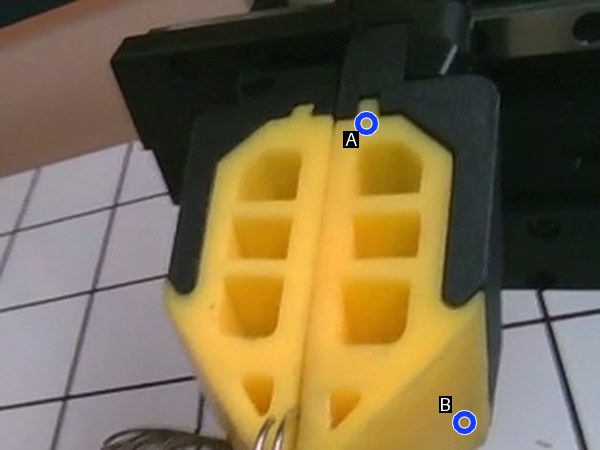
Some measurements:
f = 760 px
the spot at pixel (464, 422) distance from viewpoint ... 0.12m
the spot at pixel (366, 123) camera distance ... 0.13m
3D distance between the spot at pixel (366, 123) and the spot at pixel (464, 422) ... 0.05m
